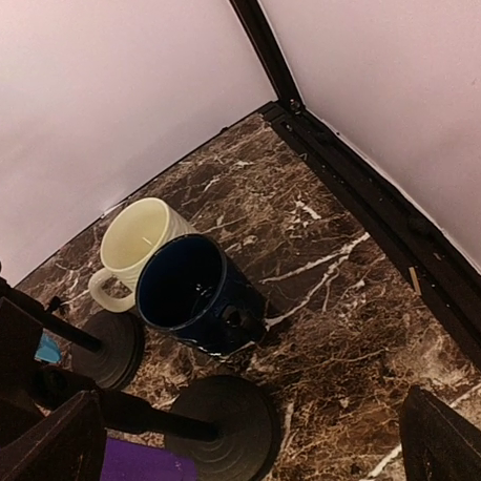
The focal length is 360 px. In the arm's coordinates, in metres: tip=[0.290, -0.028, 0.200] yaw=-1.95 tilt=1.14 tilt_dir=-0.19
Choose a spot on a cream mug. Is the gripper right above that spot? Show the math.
Cream mug: at (141, 238)
Spot straight below the gripper: (353, 445)
Offset right in the image ≈ -0.195 m
Offset up in the image ≈ 0.218 m
Image right, in the arm's axes = (cos(yaw), sin(yaw)) = (cos(-1.95), sin(-1.95)) = (-0.370, -0.929)
Image up, in the arm's axes = (-sin(yaw), cos(yaw)) = (0.929, -0.370)
Move = offset right * image right + offset up * image up = -0.195 * (-0.370, -0.929) + 0.218 * (0.929, -0.370) = (0.275, 0.100) m
Goal = tip + move = (0.290, -0.028) + (0.275, 0.100) = (0.565, 0.072) m
Distance to move = sqrt(0.275^2 + 0.100^2) = 0.293 m
Lined up (within 0.02 m)? 0.293 >= 0.02, so no
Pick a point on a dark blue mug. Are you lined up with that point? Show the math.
Dark blue mug: at (189, 286)
Spot straight below the gripper: (353, 445)
Offset right in the image ≈ -0.131 m
Offset up in the image ≈ 0.152 m
Image right, in the arm's axes = (cos(yaw), sin(yaw)) = (cos(-1.95), sin(-1.95)) = (-0.370, -0.929)
Image up, in the arm's axes = (-sin(yaw), cos(yaw)) = (0.929, -0.370)
Move = offset right * image right + offset up * image up = -0.131 * (-0.370, -0.929) + 0.152 * (0.929, -0.370) = (0.190, 0.065) m
Goal = tip + move = (0.290, -0.028) + (0.190, 0.065) = (0.480, 0.037) m
Distance to move = sqrt(0.190^2 + 0.065^2) = 0.201 m
Lined up (within 0.02 m)? 0.201 >= 0.02, so no
